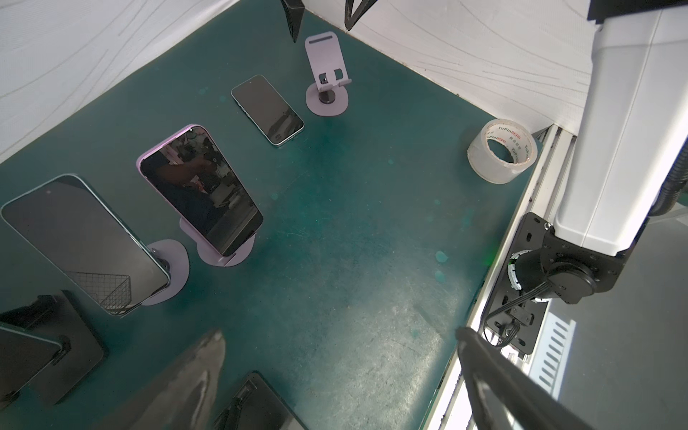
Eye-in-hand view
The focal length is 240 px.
Measured from the gripper fingertips, where does the tape roll sit? Use cm and the camera axes x right, y down, z forward, and give x, y, z.
=> [25.7, -10.9, 30.9]
